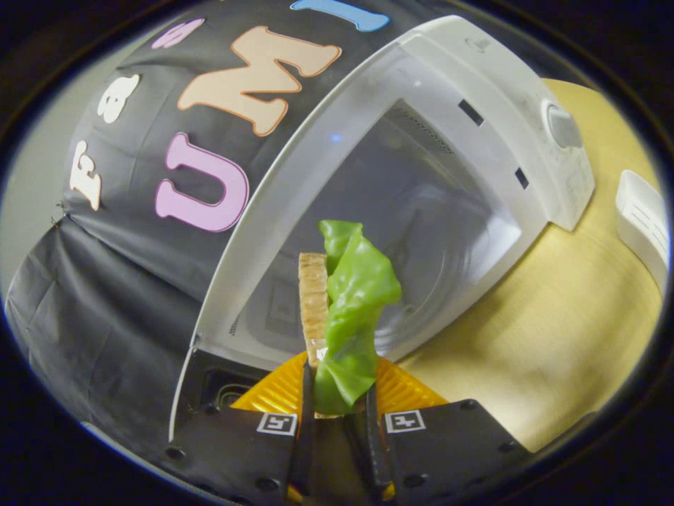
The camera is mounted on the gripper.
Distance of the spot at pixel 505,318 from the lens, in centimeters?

18.2 cm.

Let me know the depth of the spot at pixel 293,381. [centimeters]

8.8 cm.

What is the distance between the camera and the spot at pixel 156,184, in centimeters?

47.4 cm.

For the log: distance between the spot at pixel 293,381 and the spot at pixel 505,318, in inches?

8.8 in.

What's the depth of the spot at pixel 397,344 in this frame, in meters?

0.243 m.

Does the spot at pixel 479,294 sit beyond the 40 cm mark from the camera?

No.

